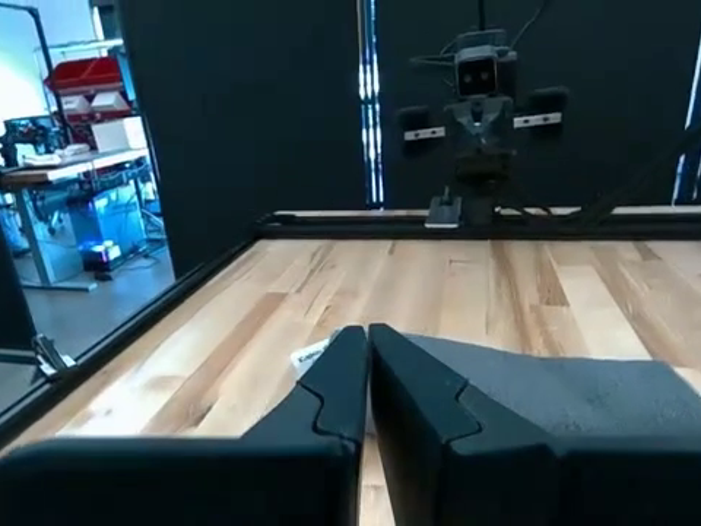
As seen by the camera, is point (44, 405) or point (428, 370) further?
point (44, 405)

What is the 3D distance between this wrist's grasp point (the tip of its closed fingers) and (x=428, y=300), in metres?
0.430

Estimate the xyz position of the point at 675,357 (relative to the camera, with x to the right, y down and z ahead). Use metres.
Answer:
(0.263, 0.077, 0.392)

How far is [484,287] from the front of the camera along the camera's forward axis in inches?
21.68

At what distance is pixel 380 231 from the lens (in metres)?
0.752

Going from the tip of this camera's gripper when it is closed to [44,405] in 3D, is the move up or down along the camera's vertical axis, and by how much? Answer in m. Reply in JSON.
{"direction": "down", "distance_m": 0.092}

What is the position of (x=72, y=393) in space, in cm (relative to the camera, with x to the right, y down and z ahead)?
(-23.5, 11.1, 38.5)

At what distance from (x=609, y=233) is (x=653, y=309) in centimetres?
23.1

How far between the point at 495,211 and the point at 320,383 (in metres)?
0.695

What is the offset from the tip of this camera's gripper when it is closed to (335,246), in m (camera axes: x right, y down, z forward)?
(-0.029, -0.046, 0.614)

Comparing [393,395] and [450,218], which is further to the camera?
[450,218]

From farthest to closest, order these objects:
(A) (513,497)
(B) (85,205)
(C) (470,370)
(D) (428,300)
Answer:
(B) (85,205) → (D) (428,300) → (C) (470,370) → (A) (513,497)

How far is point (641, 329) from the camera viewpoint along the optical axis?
1.440 ft

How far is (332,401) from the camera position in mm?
68

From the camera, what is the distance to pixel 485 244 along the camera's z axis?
683mm

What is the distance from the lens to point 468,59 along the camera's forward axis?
538mm

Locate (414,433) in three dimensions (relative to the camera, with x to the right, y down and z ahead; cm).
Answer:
(1.0, 2.6, 7.2)

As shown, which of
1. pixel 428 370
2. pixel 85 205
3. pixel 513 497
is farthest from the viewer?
pixel 85 205

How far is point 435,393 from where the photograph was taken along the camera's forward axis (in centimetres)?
7.1

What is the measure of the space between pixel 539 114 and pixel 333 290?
35.0cm

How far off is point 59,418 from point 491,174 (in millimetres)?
597

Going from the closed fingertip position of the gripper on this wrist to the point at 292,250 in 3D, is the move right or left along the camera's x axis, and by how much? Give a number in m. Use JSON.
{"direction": "left", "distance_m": 0.093}

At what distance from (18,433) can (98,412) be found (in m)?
0.055

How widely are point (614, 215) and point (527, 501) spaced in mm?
803

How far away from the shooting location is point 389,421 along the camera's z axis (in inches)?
3.37

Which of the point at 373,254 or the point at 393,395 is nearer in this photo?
the point at 393,395

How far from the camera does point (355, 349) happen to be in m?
0.088
